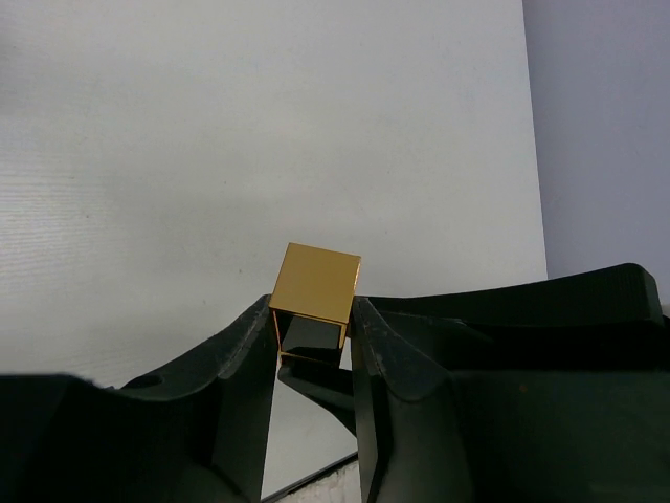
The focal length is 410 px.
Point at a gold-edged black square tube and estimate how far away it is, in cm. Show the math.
Position in the image: (312, 296)
Edges: (271, 297), (348, 313)
Span in the image = √((348 - 271)² + (313 - 297)²) = 79 px
Physical span ≈ 2.4 cm
Depth = focal length × physical span / span in the image = 410 × 2.4 / 79 = 12.5 cm
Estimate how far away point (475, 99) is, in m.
0.588
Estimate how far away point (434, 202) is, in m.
0.511
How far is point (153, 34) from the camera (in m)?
0.304
